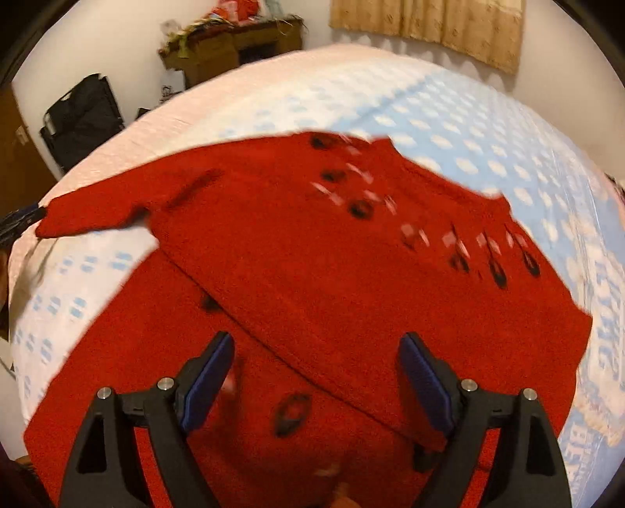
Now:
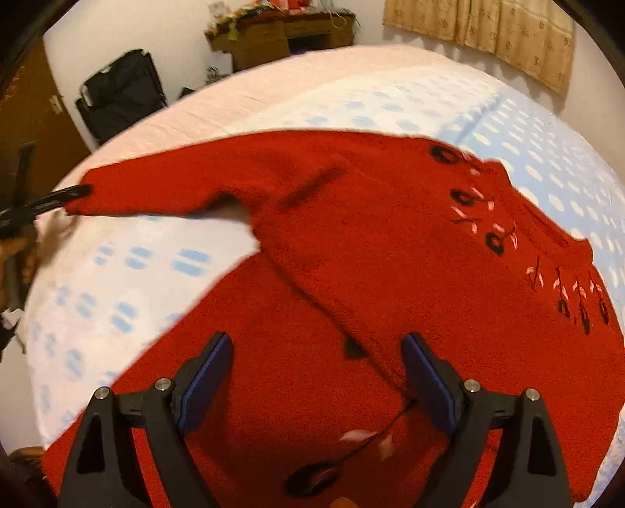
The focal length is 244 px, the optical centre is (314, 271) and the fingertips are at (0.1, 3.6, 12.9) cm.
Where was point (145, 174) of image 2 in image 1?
[95, 198]
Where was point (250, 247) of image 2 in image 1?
[156, 244]
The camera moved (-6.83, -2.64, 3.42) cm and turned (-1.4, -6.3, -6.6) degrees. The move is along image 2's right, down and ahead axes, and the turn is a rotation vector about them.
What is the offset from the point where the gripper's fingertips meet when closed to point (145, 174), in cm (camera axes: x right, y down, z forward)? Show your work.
Same point in image 1: (95, 198)
Lens distortion: too large to triangulate
Estimated depth ≈ 21.0 cm
Right of the camera ≈ -19.0 cm
Down from the camera ≈ -10.9 cm
From the fingertips = (right, down, depth) − fingertips = (-19.0, -10.9, 21.0) − (0.1, 3.6, 12.9) = (-19.1, -14.5, 8.1) cm
Is that point where the fingertips would close? no
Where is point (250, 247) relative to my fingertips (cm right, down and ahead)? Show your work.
Same point in image 1: (156, 244)
Lens distortion: too large to triangulate
Estimated depth ≈ 15.5 cm
Right of the camera = (x − centre x) × depth / focal length = (250 − 314) × 15.5 / 244 = -4.1 cm
Down from the camera = (y − centre y) × depth / focal length = (247 − 271) × 15.5 / 244 = -1.5 cm
From the fingertips = (right, down, depth) − fingertips = (-4.1, -1.5, 15.5) − (0.1, 3.6, 12.9) = (-4.2, -5.1, 2.6) cm
Is that point where the fingertips would close? no
